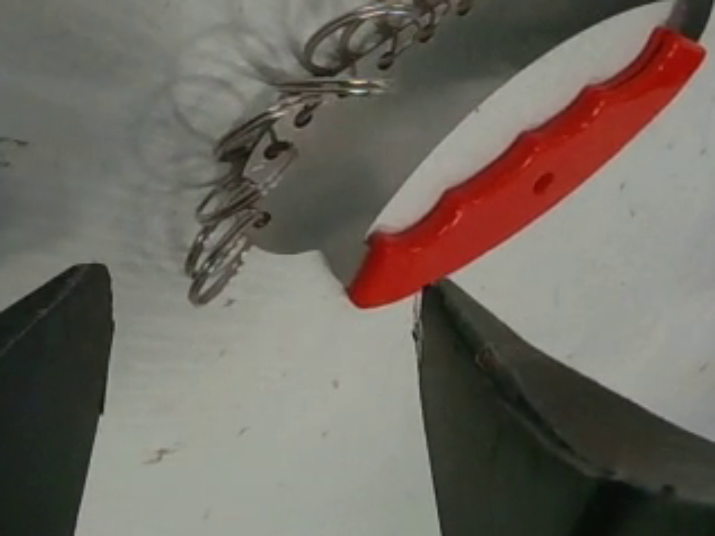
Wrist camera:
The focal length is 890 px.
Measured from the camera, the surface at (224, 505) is 25.1 centimeters away.
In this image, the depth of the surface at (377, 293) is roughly 22.1 centimeters.
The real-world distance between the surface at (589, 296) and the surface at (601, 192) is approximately 5.5 centimeters.
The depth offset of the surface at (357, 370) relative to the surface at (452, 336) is 13.1 centimeters.
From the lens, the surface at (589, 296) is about 31.3 centimeters away.
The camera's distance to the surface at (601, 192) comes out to 26.9 centimeters.
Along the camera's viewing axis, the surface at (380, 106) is 18.4 centimeters out.
